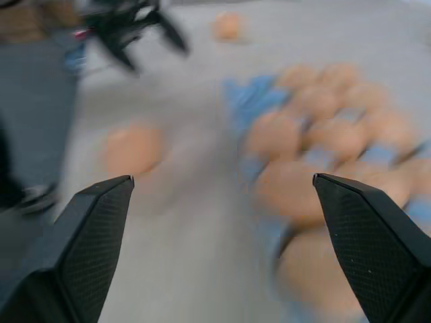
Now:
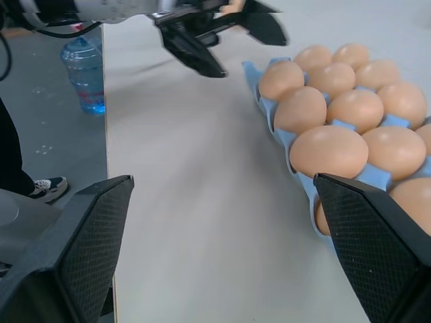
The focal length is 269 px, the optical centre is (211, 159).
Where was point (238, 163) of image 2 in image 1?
[206, 190]
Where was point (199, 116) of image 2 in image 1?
[172, 136]
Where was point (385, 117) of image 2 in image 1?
[366, 148]
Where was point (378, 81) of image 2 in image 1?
[363, 106]
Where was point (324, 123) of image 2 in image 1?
[301, 151]
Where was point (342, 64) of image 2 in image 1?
[325, 87]
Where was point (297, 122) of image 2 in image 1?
[270, 150]
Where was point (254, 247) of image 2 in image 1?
[208, 294]
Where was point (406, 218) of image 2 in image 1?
on the gripper
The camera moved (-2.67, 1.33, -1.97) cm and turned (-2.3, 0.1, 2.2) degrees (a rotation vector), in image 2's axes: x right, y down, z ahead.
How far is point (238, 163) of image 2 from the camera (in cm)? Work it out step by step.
Match in image 1: (206, 190)
Lens distortion: small
With the camera's turn undone = (206, 190) rotated by (2.3, -0.1, -2.2) degrees = (207, 179)
Disparity in x = 207 - 238 = -31 px
Pixels from centre = 207 - 211 = -4 px
Depth = (focal length × move right - pixels from centre × move ahead) / disparity = (269 × (-2.67) - (-4) × (-1.97)) / (-31) = (-718.23 - 7.88) / (-31) = -726.11 / (-31) = 23.4 cm
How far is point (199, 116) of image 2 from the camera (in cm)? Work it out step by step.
Match in image 1: (172, 136)
Lens distortion: small
With the camera's turn undone = (172, 136) rotated by (2.3, -0.1, -2.2) degrees = (170, 127)
Disparity in x = 170 - 199 = -29 px
Pixels from centre = 170 - 211 = -41 px
Depth = (focal length × move right - pixels from centre × move ahead) / disparity = (269 × (-2.67) - (-41) × (-1.97)) / (-29) = (-718.23 - 80.77) / (-29) = -799 / (-29) = 27.6 cm
